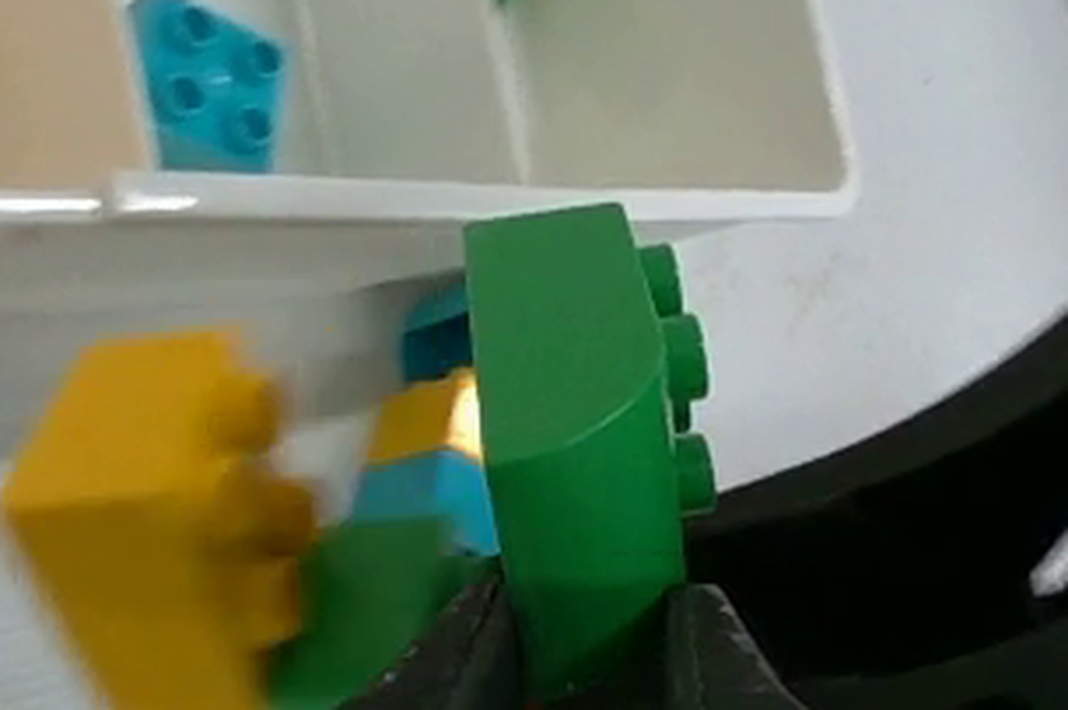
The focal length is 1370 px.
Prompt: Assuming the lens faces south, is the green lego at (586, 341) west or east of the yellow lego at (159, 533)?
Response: west

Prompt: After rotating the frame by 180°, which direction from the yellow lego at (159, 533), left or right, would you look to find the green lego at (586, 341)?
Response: left

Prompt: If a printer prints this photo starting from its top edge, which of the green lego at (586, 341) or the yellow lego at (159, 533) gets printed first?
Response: the green lego

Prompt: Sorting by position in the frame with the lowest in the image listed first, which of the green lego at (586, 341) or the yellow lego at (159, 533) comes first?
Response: the yellow lego

